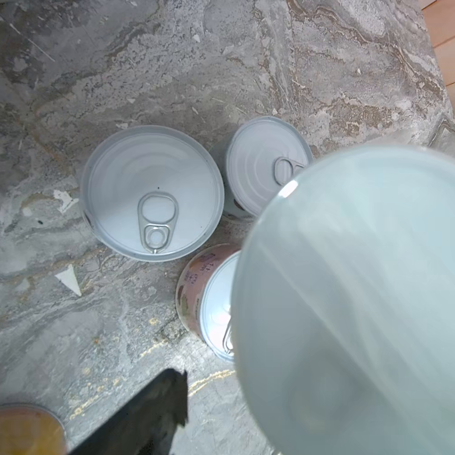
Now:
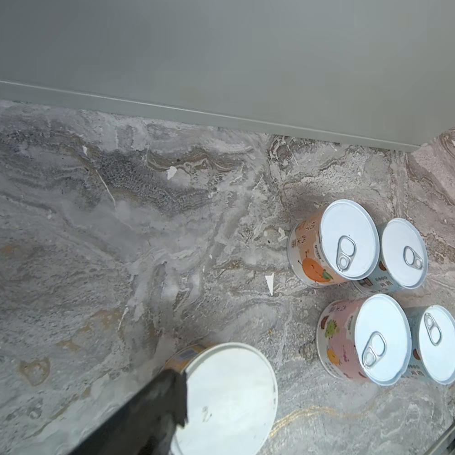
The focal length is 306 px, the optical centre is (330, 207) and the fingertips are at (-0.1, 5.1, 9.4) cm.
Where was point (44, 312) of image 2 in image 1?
out of view
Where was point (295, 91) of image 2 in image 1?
out of view
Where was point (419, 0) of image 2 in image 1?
out of view
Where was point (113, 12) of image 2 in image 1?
out of view
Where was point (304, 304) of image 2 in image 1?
[145, 280]
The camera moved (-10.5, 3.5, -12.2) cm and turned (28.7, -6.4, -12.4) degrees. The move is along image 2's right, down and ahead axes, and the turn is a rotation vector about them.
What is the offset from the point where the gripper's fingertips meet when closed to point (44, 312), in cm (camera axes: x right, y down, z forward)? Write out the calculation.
In image 1: out of view, so can't triangulate
Depth ≈ 20.1 cm
Right of the camera ≈ -18.8 cm
Down from the camera ≈ 6.4 cm
From the fingertips = (right, down, depth) - fingertips = (-18.8, 6.4, 20.1) - (-0.1, 5.1, 9.4) = (-18.7, 1.3, 10.7) cm
Between the fingers? no
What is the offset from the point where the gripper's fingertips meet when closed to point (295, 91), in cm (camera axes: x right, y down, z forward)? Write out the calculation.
In image 1: out of view, so can't triangulate
Depth ≈ 29.3 cm
Right of the camera ≈ -3.4 cm
Down from the camera ≈ -10.3 cm
From the fingertips = (right, down, depth) - fingertips = (-3.4, -10.3, 29.3) - (-0.1, 5.1, 9.4) = (-3.3, -15.4, 19.9) cm
Between the fingers? no
